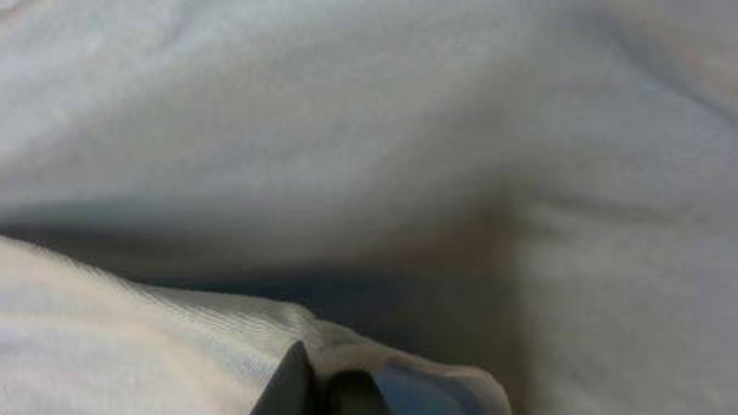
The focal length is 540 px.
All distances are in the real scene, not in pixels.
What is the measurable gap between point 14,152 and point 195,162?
10.3 centimetres

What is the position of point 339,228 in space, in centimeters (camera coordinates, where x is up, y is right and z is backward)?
(-0.8, -1.2, -21.0)

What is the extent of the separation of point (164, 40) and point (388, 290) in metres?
0.139

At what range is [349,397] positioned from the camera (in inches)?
2.86

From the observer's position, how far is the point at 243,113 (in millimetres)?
213

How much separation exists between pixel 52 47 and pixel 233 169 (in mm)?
108

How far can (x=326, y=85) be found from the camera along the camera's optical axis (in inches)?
7.98

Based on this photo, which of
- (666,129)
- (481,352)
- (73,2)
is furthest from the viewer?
(73,2)

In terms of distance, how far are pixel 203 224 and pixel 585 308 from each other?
150 millimetres

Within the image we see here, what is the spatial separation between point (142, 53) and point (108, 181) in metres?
0.060

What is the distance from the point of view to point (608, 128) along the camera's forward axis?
0.182 meters

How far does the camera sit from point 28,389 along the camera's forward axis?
10.25 inches

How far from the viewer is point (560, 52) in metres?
0.182

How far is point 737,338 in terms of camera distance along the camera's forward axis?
183 millimetres

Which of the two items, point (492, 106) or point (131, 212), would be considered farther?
point (131, 212)

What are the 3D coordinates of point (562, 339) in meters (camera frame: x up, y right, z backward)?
(-0.046, 0.067, -0.196)

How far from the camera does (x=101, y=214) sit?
23.8 cm

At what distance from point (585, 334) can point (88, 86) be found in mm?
227

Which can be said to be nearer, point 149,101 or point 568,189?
point 568,189

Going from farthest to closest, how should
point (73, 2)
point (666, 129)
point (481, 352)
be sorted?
point (73, 2)
point (481, 352)
point (666, 129)

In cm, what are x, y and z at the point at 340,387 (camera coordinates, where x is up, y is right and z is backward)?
(-2.5, -0.4, -7.6)

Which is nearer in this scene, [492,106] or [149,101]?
[492,106]

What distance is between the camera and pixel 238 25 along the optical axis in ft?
0.681
